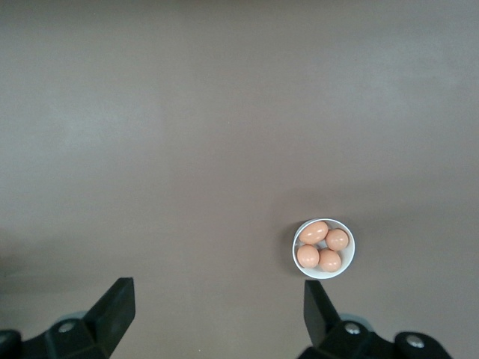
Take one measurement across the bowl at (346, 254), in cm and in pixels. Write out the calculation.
Physical span ≈ 11.8 cm
Opposite edges: (292, 249), (354, 249)
Apparent span = 354 - 292 = 62 px
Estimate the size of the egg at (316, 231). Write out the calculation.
Physical span ≈ 5.5 cm
Opposite edges: (301, 240), (326, 226)
Apparent span = √((326 - 301)² + (240 - 226)²) = 29 px
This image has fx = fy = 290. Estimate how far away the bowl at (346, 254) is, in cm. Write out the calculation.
Distance = focal length × physical span / apparent span = 290 × 11.8 / 62 = 55.2 cm
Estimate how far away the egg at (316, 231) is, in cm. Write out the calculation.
Distance = focal length × physical span / apparent span = 290 × 5.5 / 29 = 55.0 cm
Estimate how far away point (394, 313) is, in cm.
60.9
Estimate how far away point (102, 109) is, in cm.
54.4
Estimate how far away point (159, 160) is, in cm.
55.9
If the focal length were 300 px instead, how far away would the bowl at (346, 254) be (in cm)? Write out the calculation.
Distance = focal length × physical span / apparent span = 300 × 11.8 / 62 = 57.1 cm
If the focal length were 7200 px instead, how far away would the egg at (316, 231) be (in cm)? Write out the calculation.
Distance = focal length × physical span / apparent span = 7200 × 5.5 / 29 = 1365.5 cm
